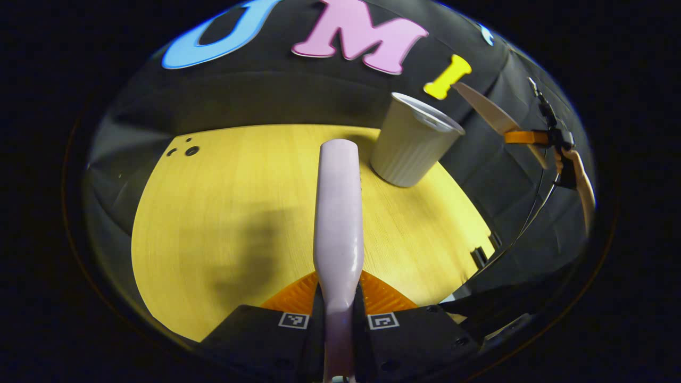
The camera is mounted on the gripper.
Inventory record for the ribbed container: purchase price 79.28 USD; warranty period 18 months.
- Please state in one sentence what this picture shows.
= The picture shows a wide-angle view from a gripper over a yellow wooden tabletop, with a pale ribbed container on it and colourful letters on a dark backdrop behind.
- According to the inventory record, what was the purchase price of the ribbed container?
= The purchase price of the ribbed container was 79.28 USD.
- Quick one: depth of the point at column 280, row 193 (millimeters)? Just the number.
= 371
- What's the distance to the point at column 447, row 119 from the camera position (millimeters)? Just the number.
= 389
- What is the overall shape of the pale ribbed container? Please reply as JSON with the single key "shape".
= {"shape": "tapered cylinder"}
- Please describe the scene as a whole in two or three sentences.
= A fisheye camera looks past a smooth, pale pinkish object in the foreground, with orange parts and square black-and-white markers beside it. Beyond it is a yellow wooden table bearing a ribbed, off-white container. Large blue, pink and yellow letters are displayed on a black backdrop, and another device with orange and black parts is visible at the right.
